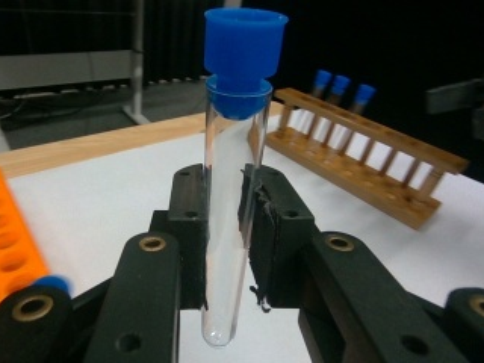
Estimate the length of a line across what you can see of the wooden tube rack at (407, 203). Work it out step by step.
Physical span ~ 9.2 cm
Edge pixels: (345, 189), (374, 121)
Span in the image = sqrt((374 - 345)**2 + (189 - 121)**2) = 74 px
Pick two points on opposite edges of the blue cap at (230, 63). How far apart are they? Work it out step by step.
Physical span ~ 1.3 cm
Edge pixels: (204, 63), (277, 63)
Span in the image = 277 - 204 = 73 px
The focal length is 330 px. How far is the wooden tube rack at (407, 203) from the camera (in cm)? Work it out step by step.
Depth = focal length * physical span / span in the image = 330 * 9.2 / 74 = 41.0 cm
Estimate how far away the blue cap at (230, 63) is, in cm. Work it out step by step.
Depth = focal length * physical span / span in the image = 330 * 1.3 / 73 = 5.9 cm
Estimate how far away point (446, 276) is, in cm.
32.3
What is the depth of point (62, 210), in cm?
33.5
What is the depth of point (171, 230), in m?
0.077
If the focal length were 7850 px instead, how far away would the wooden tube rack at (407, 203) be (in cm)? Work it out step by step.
Depth = focal length * physical span / span in the image = 7850 * 9.2 / 74 = 975.9 cm
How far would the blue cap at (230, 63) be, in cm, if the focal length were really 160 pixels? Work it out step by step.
Depth = focal length * physical span / span in the image = 160 * 1.3 / 73 = 2.8 cm
